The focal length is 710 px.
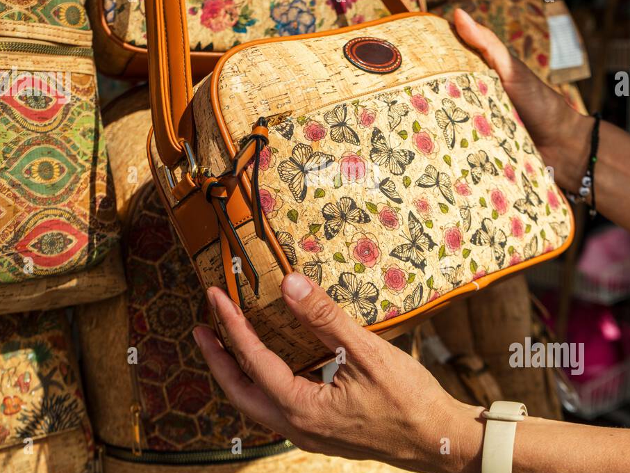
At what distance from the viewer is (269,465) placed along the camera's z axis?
100 cm

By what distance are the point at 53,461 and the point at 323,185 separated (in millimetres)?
513

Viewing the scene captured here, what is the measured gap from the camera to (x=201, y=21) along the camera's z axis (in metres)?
0.91

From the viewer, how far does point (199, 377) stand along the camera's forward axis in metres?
0.96

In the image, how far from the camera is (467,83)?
879 mm

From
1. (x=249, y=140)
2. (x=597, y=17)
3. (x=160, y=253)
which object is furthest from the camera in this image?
(x=597, y=17)

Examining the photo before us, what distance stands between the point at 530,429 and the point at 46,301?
0.58 meters

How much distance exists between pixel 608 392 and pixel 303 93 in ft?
5.97

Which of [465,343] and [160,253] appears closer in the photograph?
[160,253]

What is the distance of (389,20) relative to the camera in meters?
0.89

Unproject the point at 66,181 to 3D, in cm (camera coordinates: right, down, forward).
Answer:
(-29, -7, 85)

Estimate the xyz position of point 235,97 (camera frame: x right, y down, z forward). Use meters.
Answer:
(-0.08, -0.14, 0.74)

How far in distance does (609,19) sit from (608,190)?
44.3 inches

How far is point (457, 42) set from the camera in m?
0.93

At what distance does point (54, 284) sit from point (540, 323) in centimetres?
92

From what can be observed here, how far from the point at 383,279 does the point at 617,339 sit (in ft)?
5.78

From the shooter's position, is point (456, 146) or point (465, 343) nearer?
point (456, 146)

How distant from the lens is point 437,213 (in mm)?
789

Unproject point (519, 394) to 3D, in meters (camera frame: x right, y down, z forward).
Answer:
(0.38, 0.29, 1.34)

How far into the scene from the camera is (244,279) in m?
0.76

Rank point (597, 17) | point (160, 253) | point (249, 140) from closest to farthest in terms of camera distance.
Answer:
point (249, 140) < point (160, 253) < point (597, 17)

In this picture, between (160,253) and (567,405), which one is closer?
(160,253)

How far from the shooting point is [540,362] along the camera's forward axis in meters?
1.33
